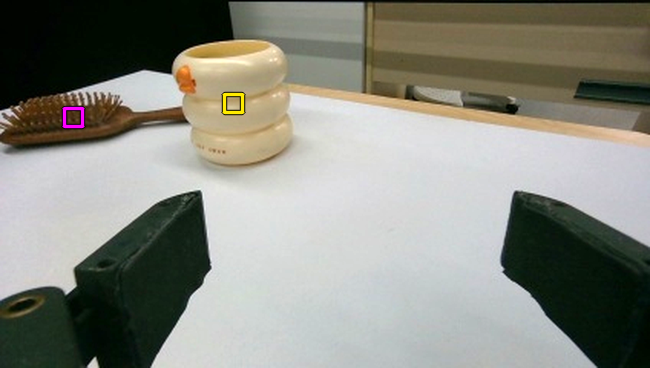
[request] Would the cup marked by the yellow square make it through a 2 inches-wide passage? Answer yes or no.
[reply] No
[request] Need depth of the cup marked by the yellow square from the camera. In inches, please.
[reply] About 11 inches
